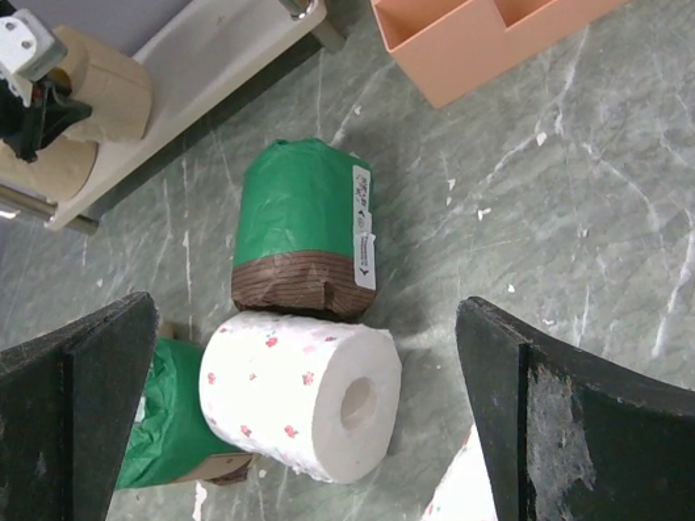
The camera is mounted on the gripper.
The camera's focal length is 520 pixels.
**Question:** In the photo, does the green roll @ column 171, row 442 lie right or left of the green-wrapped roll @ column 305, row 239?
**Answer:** left

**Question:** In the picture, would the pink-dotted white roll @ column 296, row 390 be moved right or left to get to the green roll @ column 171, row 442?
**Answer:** left

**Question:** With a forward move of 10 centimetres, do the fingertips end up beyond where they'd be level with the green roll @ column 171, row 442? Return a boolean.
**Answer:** true

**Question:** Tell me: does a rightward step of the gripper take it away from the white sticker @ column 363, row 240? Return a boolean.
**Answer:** false

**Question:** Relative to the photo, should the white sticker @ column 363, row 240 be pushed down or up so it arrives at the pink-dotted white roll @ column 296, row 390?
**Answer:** down

